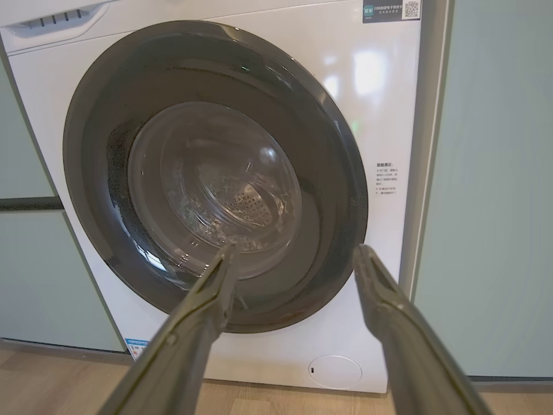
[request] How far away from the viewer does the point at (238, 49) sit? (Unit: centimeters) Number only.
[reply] 35.5
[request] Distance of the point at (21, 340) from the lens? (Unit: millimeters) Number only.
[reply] 785
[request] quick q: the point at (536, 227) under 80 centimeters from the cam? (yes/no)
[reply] yes
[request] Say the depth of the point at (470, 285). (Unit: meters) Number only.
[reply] 0.471
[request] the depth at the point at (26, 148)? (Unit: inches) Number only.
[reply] 20.0
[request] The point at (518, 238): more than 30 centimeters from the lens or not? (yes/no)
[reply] yes
